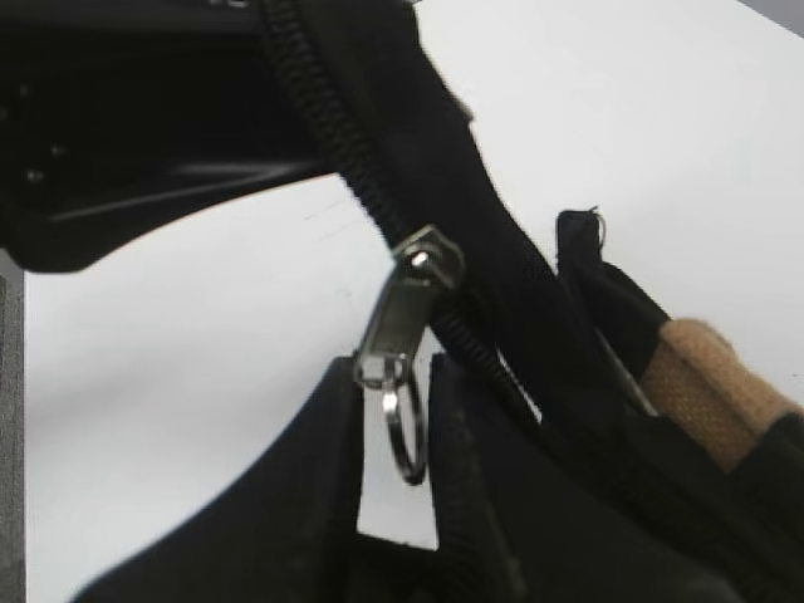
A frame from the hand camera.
How far left or right, up or down, and forward or back must the fingertips move to reach the zipper @ (x=408, y=308)? Roughly is fine.
I can touch the zipper @ (x=408, y=308) with my fingertips by moving 0 in to the right, 1 in up and 0 in back.
